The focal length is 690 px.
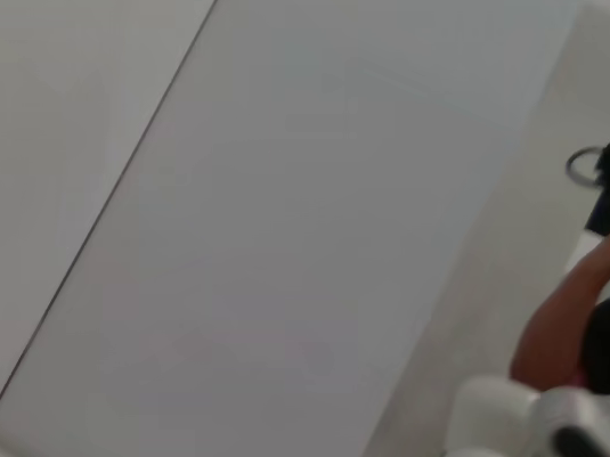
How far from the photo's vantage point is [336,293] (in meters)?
0.747

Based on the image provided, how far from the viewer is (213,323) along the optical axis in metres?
0.746

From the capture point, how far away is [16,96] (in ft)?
1.742

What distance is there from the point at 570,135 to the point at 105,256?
105.8 cm

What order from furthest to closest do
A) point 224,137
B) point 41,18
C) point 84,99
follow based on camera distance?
point 224,137, point 84,99, point 41,18

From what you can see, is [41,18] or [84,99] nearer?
[41,18]

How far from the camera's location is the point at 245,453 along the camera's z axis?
2.402 ft

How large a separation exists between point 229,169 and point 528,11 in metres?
0.367

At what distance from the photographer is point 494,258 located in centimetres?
142.7

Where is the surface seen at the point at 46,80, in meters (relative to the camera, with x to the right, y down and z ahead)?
(-0.208, -0.120, 0.557)

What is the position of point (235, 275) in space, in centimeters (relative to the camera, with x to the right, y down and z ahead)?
(-7.5, 5.1, 75.0)

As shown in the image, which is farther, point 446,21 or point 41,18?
point 446,21

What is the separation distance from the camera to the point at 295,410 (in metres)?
0.735

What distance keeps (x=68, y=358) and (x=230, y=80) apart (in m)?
0.352

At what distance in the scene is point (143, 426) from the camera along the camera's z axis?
2.422 feet

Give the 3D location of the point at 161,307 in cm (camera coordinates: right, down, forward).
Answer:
(-15.6, 8.6, 74.9)

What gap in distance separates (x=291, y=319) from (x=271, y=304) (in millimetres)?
26

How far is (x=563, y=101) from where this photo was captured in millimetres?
1460

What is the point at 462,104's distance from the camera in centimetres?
76.6

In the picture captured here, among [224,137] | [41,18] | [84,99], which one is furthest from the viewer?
[224,137]

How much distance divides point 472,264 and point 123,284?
86.1 cm

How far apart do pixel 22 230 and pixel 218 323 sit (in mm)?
224

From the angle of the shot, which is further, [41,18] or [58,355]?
[58,355]
